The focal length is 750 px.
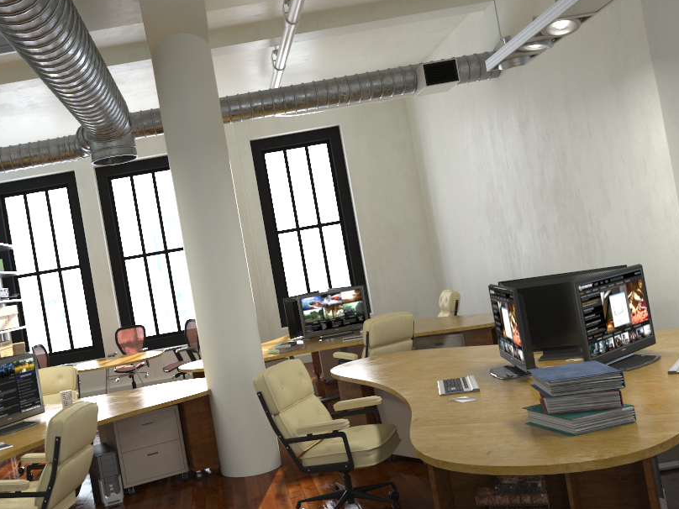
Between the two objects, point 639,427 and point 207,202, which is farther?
point 207,202

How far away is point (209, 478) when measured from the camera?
6149 millimetres

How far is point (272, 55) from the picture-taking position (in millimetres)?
9821

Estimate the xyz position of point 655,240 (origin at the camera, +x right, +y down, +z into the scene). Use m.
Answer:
(2.61, -0.11, 6.77)

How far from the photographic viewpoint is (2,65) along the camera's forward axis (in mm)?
7937

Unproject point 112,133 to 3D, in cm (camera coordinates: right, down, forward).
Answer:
(-235, -127, 752)

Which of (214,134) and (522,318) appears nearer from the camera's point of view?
(522,318)

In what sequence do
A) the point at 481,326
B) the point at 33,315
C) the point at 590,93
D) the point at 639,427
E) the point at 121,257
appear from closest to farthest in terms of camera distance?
the point at 639,427 → the point at 590,93 → the point at 481,326 → the point at 121,257 → the point at 33,315

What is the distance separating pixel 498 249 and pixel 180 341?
561cm

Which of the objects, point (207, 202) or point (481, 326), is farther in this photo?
point (481, 326)

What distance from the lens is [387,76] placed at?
8.96 meters

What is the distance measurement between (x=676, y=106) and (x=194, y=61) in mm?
3860

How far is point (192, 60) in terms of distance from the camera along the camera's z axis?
20.1 ft

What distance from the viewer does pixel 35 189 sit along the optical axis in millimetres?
12477

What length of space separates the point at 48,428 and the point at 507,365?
2956 millimetres

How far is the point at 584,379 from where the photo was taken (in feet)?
11.1

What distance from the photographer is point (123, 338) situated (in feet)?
38.2

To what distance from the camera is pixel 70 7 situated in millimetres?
4670

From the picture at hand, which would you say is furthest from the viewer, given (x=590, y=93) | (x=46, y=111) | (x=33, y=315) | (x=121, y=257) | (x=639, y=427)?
(x=33, y=315)

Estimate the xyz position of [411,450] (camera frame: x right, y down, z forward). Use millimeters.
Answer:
(528, 1479, 5750)

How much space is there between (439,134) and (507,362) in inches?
271

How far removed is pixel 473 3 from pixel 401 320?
12.8 ft

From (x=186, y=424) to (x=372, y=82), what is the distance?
15.5 feet
